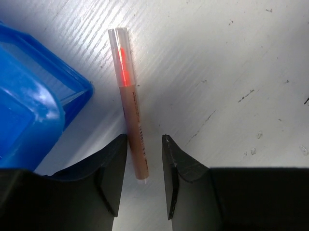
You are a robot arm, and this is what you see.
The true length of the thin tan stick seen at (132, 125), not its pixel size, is 0.12 m.
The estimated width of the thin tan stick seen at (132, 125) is 0.01 m.
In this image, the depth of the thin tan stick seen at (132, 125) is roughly 0.14 m.
